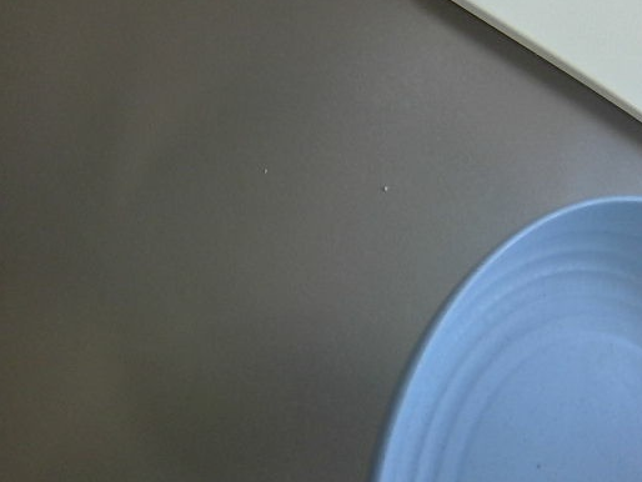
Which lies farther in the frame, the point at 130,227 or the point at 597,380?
the point at 130,227

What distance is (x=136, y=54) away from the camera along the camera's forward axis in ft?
0.831

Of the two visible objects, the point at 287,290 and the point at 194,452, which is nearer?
the point at 194,452

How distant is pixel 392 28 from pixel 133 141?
14.9 cm

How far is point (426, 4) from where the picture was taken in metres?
0.318

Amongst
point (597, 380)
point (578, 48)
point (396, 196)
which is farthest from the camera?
point (578, 48)

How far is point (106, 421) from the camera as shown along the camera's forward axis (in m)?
0.230

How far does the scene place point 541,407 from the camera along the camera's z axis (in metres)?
0.195

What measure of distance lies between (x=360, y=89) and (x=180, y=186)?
4.17 inches

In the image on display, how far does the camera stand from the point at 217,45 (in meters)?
0.269

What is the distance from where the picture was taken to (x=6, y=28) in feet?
0.768

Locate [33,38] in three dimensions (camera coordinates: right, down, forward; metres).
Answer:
(-0.116, -0.082, 0.237)

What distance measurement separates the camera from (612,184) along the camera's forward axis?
1.156 ft

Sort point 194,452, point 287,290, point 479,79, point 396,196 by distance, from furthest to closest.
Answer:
point 479,79, point 396,196, point 287,290, point 194,452

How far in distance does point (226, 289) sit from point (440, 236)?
0.386 feet

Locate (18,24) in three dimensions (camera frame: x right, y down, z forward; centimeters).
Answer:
(-12.2, -8.7, 23.6)

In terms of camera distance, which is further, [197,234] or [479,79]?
[479,79]

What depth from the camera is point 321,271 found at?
0.918 feet

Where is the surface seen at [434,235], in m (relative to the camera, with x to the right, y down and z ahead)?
(0.059, -0.003, 0.305)

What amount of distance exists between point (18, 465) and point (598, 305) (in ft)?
0.734

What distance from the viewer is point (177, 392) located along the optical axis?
0.242 m

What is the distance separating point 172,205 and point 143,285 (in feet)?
0.120

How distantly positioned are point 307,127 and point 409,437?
6.41 inches
